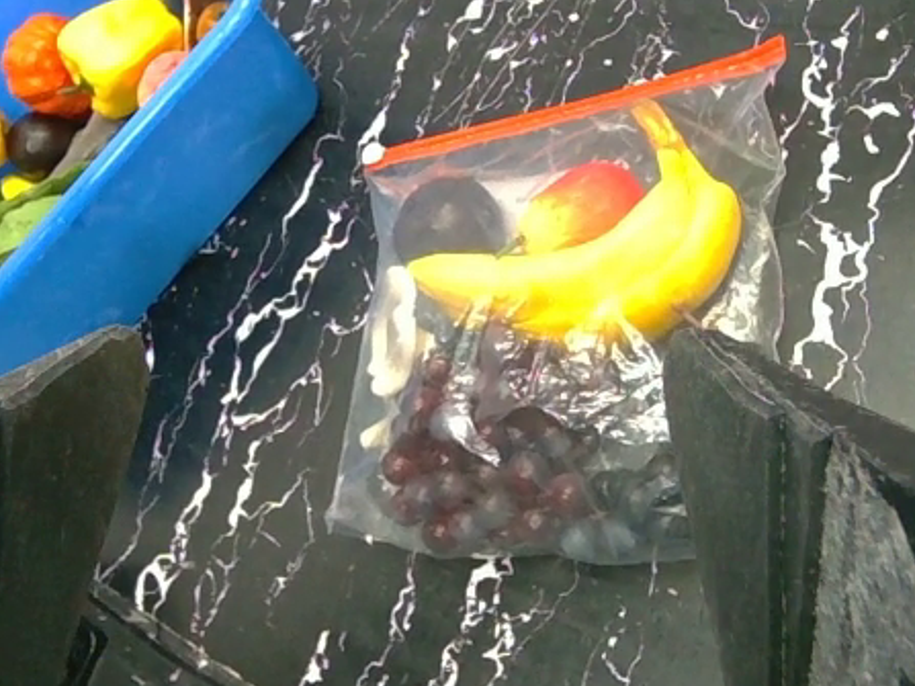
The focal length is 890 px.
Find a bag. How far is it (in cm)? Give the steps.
Position in the image: (574, 218)
Opposite edges: (549, 552), (568, 106)
Apparent size = √((568 − 549)² + (552 − 106)²) = 446 px
True size ≈ 24.2 cm
Depth = focal length × true size / apparent size = 890 × 24.2 / 446 = 48.3 cm
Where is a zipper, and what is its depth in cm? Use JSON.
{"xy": [766, 54], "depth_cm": 46.7}
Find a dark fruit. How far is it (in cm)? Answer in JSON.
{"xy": [447, 218], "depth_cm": 50.1}
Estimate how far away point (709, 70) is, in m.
0.476
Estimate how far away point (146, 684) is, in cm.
51.9
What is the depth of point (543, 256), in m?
0.433
